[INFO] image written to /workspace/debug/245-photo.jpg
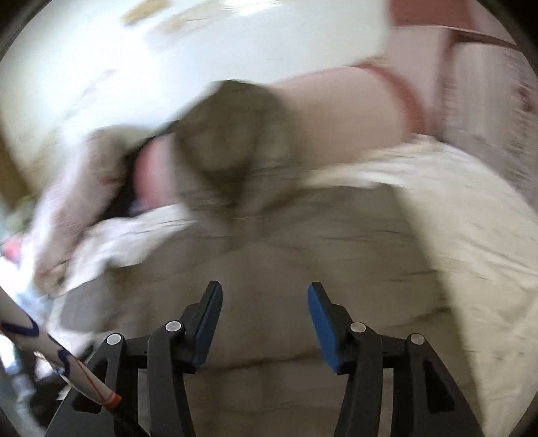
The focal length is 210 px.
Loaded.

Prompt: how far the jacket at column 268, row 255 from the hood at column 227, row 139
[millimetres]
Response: Around 240mm, point to point.

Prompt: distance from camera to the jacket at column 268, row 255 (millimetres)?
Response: It's about 253mm away.

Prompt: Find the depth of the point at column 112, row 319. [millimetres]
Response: I'd say 233mm.

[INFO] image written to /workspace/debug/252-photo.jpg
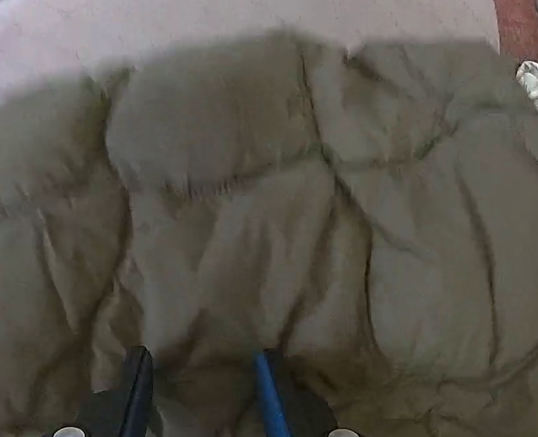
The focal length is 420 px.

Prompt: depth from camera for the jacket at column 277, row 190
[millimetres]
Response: The camera is 154mm from the jacket at column 277, row 190.

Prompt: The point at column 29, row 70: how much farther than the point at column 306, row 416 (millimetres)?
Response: The gap is 276mm.

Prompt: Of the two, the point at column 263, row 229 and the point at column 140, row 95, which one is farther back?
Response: The point at column 140, row 95 is more distant.

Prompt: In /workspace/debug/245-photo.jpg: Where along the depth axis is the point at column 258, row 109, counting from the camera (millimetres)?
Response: 352mm.

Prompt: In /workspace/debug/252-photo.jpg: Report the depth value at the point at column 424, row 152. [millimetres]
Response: Maybe 169mm.

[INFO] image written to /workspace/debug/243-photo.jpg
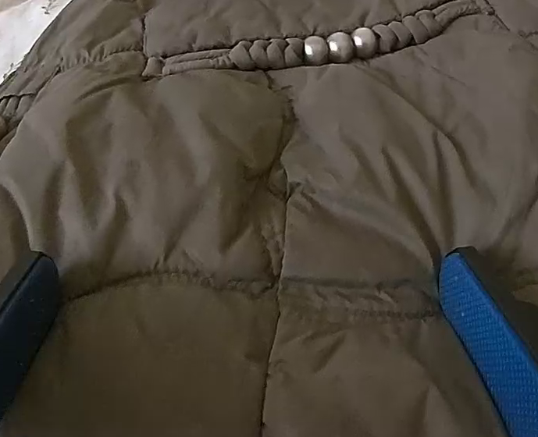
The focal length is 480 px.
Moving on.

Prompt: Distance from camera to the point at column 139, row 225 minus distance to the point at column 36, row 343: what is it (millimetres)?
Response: It's 23mm deeper.

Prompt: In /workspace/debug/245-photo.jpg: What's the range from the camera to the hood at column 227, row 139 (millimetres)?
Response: 372mm from the camera.

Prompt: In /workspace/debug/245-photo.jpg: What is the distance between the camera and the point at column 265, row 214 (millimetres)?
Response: Maybe 330mm.

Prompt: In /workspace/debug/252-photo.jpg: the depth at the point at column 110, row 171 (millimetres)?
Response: 157mm from the camera.

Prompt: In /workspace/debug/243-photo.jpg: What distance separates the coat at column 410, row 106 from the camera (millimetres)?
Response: I'd estimate 141mm.

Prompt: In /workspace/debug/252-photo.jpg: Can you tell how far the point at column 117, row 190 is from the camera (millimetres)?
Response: It's roughly 153mm from the lens.

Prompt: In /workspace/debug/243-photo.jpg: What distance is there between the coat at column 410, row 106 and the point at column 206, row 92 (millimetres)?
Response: roughly 64mm

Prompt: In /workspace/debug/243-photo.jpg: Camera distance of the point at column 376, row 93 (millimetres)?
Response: I'd say 146mm.

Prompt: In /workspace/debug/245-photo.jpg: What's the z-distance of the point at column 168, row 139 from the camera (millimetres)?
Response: I'd say 332mm.

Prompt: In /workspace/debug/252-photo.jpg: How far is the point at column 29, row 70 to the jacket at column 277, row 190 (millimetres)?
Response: About 354mm, straight-line.

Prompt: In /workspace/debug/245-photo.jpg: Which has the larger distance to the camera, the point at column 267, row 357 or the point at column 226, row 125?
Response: The point at column 226, row 125 is the farther one.

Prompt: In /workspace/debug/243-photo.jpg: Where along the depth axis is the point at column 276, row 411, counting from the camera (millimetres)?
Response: Roughly 95mm from the viewpoint.

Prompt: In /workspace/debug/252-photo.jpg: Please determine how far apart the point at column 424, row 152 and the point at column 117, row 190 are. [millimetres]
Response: That's roughly 127mm.

